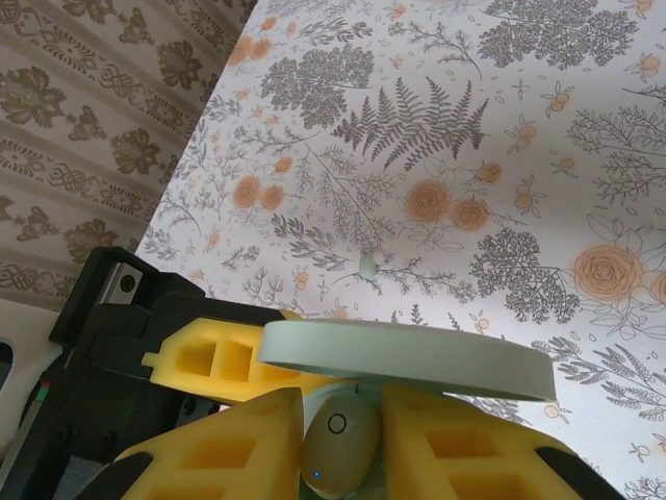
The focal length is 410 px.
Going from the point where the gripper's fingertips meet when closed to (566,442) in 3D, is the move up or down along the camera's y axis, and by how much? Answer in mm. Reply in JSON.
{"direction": "down", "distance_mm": 93}

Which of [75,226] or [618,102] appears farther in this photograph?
[75,226]

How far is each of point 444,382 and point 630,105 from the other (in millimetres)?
340

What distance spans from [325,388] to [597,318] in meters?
0.26

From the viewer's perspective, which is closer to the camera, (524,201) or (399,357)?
(399,357)

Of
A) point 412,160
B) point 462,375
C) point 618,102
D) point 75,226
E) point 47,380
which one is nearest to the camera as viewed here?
point 462,375

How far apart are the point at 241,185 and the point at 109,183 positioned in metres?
0.22

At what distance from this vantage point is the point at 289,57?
50.0cm

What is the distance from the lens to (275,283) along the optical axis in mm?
419

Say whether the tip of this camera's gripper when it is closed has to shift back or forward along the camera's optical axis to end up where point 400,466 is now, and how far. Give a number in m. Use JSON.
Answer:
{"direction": "back", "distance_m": 0.025}

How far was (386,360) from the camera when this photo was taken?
0.07 meters

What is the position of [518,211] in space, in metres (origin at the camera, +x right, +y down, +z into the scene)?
(0.146, -0.030, 0.323)

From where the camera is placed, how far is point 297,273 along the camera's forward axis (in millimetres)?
410

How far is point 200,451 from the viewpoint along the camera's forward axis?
0.07m

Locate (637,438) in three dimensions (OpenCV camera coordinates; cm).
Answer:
(19.0, 11.8, 25.3)

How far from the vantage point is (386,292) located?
0.36m

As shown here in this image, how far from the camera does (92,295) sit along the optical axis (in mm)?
131

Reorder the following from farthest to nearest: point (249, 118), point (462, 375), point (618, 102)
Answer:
point (249, 118) > point (618, 102) > point (462, 375)

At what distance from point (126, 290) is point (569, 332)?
11.10 inches

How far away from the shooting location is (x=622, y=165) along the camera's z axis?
0.30 meters

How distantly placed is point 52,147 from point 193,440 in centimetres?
56.2

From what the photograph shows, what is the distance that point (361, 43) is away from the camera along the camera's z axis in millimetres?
449

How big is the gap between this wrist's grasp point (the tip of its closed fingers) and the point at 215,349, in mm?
42

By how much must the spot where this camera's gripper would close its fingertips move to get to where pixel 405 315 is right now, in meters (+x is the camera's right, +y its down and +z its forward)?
(0.058, 0.020, 0.252)

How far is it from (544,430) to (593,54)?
0.966 feet

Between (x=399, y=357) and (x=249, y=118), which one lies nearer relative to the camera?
(x=399, y=357)

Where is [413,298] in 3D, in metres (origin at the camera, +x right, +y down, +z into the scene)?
(0.066, 0.041, 0.346)
